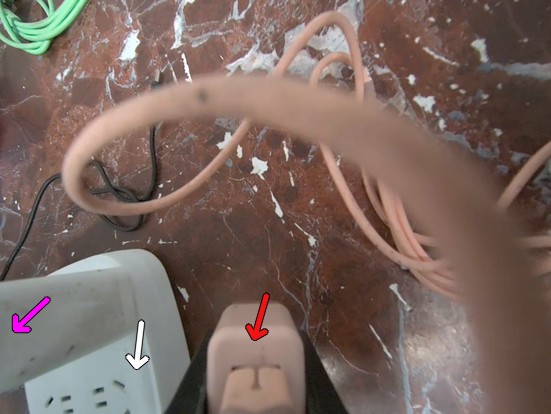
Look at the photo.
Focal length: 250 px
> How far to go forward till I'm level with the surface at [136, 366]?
1.4 centimeters
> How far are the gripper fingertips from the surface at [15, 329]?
7.8 centimeters
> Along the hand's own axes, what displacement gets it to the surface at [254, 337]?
left by 0.1 centimeters, up by 3.0 centimeters, back by 1.8 centimeters
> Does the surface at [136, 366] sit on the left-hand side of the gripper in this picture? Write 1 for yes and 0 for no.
1
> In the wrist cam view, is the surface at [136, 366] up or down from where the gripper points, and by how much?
down by 3.2 centimeters
